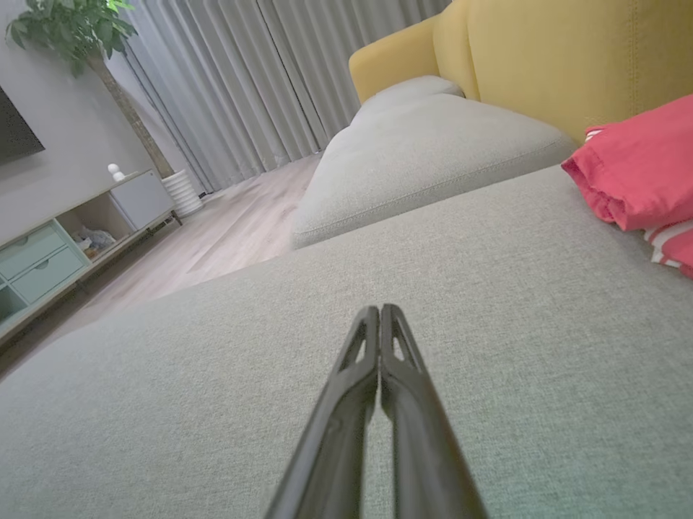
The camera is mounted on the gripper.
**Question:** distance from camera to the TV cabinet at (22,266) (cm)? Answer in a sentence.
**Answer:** The depth is 187.8 centimeters.

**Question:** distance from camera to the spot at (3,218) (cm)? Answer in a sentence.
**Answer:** The depth is 213.7 centimeters.

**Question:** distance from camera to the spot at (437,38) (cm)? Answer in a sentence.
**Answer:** The depth is 214.1 centimeters.

